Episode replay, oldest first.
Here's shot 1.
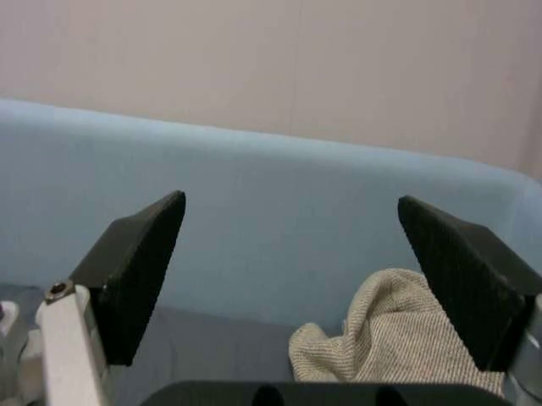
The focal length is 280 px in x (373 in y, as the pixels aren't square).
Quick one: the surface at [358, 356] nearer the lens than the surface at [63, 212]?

Yes

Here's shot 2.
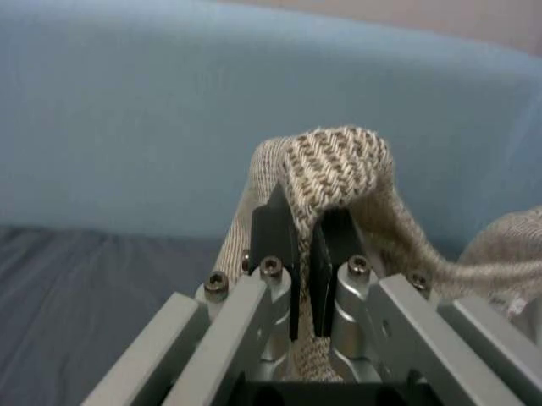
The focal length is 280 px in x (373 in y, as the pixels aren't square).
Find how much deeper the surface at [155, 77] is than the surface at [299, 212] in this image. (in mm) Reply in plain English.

It's 405 mm farther away.

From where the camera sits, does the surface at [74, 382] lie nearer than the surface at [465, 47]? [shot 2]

Yes

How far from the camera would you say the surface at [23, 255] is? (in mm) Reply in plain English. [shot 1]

Around 763 mm.

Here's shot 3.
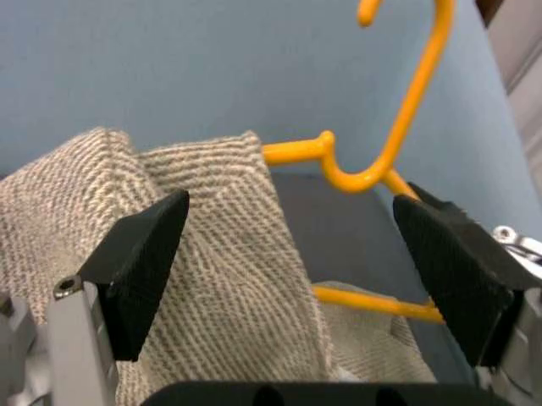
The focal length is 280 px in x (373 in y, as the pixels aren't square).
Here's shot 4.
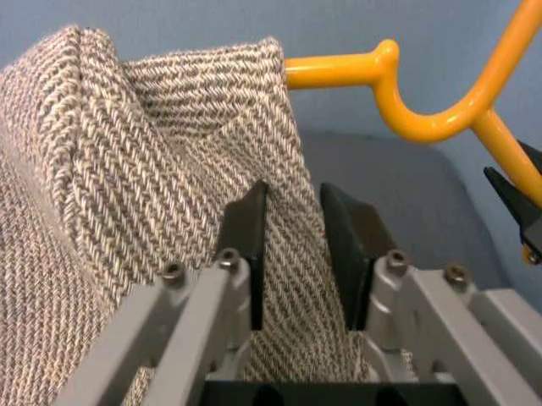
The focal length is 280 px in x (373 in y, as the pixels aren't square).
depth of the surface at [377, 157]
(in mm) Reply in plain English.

It's 570 mm away.

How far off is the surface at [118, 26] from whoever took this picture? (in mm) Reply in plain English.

Depth: 480 mm.

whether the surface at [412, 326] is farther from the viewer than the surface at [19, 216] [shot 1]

No

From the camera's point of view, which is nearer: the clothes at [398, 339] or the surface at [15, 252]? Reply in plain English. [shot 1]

The clothes at [398, 339] are closer.

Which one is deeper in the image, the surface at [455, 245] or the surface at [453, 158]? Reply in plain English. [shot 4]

The surface at [453, 158], it's more distant.

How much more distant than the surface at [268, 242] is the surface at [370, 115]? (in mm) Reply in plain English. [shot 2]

The gap is 485 mm.

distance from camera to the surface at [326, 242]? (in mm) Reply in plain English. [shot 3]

The camera is 573 mm from the surface at [326, 242].

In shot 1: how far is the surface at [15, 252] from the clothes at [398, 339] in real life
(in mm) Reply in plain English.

It comes to 977 mm.

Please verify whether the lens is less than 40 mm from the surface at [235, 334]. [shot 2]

No

